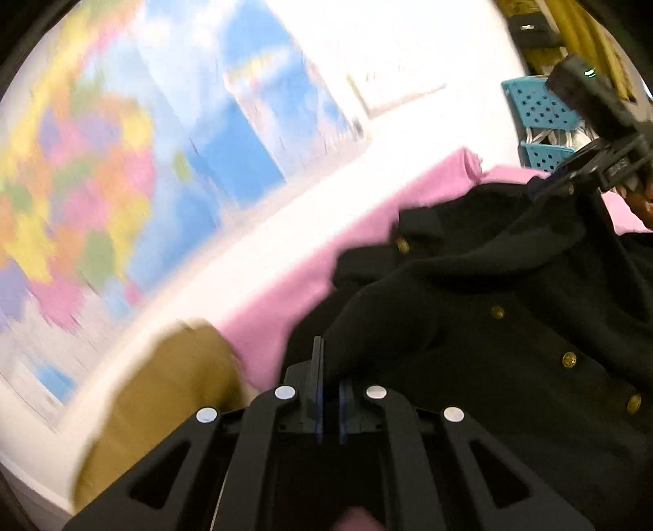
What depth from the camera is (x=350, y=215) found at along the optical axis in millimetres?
419

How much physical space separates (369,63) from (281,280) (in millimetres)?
413

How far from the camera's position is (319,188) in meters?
0.378

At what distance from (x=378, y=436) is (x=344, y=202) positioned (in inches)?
15.10

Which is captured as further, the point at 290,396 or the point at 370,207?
the point at 370,207

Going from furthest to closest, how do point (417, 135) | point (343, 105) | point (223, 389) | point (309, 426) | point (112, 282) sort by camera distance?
point (417, 135)
point (343, 105)
point (112, 282)
point (223, 389)
point (309, 426)

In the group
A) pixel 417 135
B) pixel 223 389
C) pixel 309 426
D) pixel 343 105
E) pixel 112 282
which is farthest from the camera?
pixel 417 135

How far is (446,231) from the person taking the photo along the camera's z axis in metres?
0.266

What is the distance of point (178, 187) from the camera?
282mm

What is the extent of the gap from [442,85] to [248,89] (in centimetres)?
42.0

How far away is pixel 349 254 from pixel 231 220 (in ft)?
0.580

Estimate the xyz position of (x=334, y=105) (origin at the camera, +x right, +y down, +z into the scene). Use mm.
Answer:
(11, -273, 331)

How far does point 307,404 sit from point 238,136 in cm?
34.3

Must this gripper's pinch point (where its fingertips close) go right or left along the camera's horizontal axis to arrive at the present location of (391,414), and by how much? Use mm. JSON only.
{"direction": "right", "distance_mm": 19}

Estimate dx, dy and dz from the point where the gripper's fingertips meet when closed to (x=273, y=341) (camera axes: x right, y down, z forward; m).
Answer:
(-0.074, 0.052, 0.196)

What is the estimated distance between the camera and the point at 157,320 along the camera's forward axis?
0.329m

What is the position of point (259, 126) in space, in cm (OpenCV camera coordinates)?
(-9.6, -21.4, 30.0)

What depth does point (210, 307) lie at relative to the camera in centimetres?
36.8

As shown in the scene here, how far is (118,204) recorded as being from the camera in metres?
0.245

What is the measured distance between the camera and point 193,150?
272mm

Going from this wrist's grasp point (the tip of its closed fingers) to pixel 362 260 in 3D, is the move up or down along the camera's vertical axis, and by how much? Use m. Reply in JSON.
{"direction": "up", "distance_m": 0.054}

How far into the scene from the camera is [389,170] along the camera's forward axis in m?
0.418

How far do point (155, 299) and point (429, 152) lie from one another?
0.572m

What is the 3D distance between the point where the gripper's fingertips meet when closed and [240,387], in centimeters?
12.9

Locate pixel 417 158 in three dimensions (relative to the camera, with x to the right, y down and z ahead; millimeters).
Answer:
(178, -234, 435)

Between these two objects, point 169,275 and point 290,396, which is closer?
point 290,396
